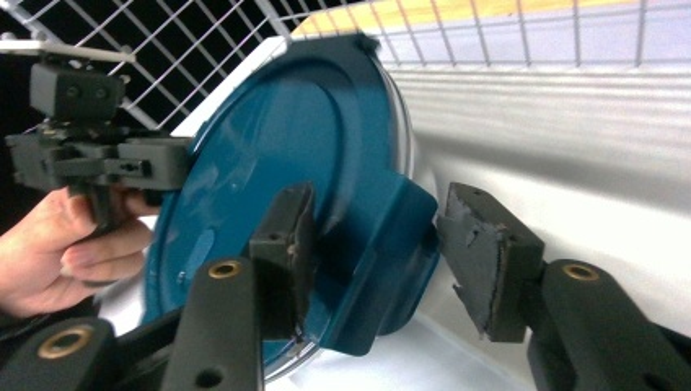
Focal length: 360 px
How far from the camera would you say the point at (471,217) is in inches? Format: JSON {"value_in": 3.2}
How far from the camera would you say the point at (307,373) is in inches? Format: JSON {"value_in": 7.0}
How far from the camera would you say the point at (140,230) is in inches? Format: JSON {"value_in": 10.3}
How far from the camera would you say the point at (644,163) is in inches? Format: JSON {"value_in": 5.6}
